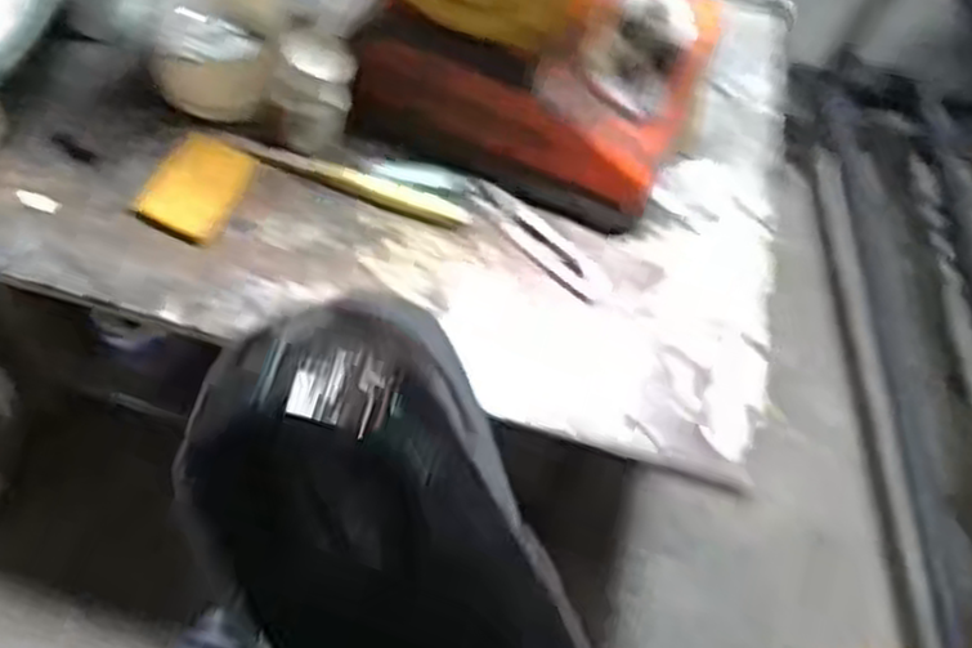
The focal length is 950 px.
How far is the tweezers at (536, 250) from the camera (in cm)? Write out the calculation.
Opposite edges: (473, 183), (600, 295)
True span across the line of sight ≈ 10.9 cm
Apparent span = sqrt((600 - 473)^2 + (295 - 183)^2) = 169 px
Distance = focal length * true span / apparent span = 950 * 10.9 / 169 = 61.3 cm
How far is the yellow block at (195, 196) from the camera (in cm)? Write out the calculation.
Opposite edges: (222, 139), (166, 233)
True span across the line of sight ≈ 7.1 cm
Apparent span = sqrt((222 - 166)^2 + (233 - 139)^2) = 109 px
Distance = focal length * true span / apparent span = 950 * 7.1 / 109 = 61.9 cm
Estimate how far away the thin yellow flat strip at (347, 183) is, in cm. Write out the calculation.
Opposite edges: (226, 140), (471, 222)
True span across the line of sight ≈ 16.9 cm
Apparent span = sqrt((471 - 226)^2 + (222 - 140)^2) = 258 px
Distance = focal length * true span / apparent span = 950 * 16.9 / 258 = 62.2 cm
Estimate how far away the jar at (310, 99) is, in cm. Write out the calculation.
Opposite edges: (325, 35), (296, 152)
True span across the line of sight ≈ 7.8 cm
Apparent span = sqrt((325 - 296)^2 + (152 - 35)^2) = 121 px
Distance = focal length * true span / apparent span = 950 * 7.8 / 121 = 61.2 cm
